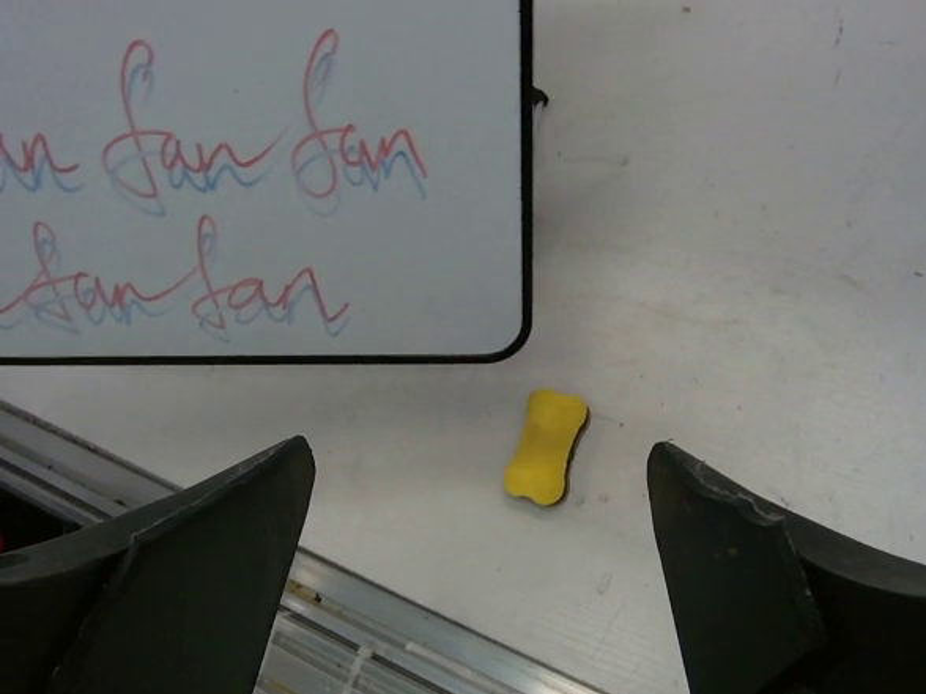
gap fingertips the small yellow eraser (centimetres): 24.5
